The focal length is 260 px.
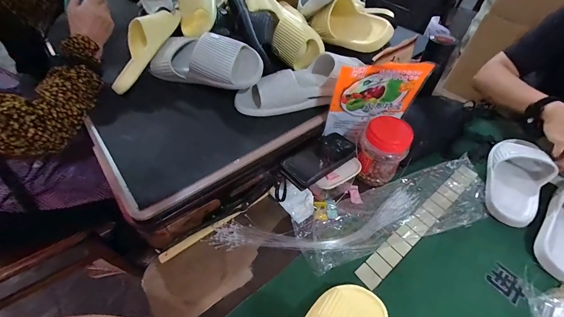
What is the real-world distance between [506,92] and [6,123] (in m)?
1.124

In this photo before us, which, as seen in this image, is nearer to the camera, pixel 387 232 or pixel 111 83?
pixel 387 232

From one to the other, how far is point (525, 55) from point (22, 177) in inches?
56.53

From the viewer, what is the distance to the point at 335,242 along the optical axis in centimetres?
48.3

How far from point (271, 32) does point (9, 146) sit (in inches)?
21.64

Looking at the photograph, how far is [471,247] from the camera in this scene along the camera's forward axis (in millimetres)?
500

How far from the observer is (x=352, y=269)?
1.514 feet

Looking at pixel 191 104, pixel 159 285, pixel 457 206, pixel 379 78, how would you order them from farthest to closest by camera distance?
pixel 191 104 → pixel 457 206 → pixel 379 78 → pixel 159 285

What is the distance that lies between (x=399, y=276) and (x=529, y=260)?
250mm

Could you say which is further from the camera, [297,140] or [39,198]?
[39,198]

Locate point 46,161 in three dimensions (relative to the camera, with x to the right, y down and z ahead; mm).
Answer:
(-613, 8, 681)

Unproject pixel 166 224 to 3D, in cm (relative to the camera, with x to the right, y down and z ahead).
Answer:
(-19.6, 11.1, 44.2)

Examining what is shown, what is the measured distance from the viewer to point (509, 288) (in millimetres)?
448

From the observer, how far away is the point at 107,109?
56.9 cm

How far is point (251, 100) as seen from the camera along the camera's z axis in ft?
1.957

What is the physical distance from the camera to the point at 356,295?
1.332 ft

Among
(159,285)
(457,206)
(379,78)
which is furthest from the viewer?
(457,206)

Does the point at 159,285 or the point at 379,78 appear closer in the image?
the point at 159,285

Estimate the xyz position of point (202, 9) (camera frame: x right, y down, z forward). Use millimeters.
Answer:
(-196, -367, 645)

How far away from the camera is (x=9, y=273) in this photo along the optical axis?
672 mm

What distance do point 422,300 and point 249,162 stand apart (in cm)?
38.6

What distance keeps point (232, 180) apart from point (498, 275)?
50.5 centimetres

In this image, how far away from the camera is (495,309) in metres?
0.425
